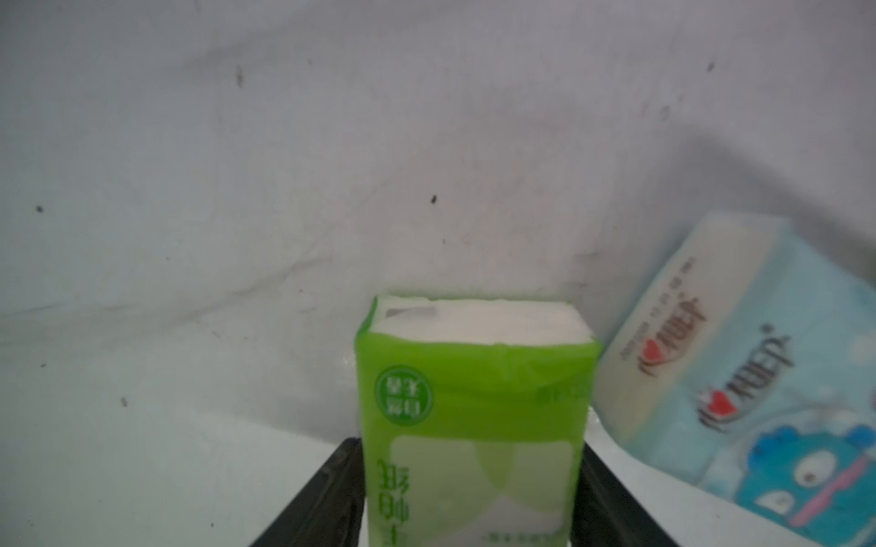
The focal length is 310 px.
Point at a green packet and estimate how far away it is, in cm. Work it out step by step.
Position in the image: (491, 458)
Edge pixels: (361, 421), (586, 421)
Size in the image = 586 - 361 = 225 px
Actual size ≈ 4.8 cm
Depth = focal length × actual size / size in the image = 310 × 4.8 / 225 = 6.6 cm
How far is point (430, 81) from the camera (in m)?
0.066
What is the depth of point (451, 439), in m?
0.065
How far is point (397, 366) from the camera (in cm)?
6.2
